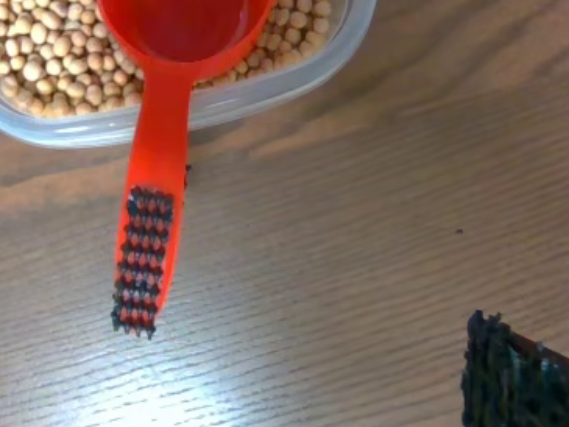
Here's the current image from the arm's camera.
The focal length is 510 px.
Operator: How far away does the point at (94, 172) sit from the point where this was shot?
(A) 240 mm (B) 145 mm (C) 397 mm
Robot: A
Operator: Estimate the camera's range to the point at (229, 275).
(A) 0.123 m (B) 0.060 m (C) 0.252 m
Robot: C
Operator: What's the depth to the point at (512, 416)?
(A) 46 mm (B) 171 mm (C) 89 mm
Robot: C
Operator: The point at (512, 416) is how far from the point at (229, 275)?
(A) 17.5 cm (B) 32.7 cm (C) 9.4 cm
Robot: A
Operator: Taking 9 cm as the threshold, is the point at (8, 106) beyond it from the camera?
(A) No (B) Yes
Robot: B
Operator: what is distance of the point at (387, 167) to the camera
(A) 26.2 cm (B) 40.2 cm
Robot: A
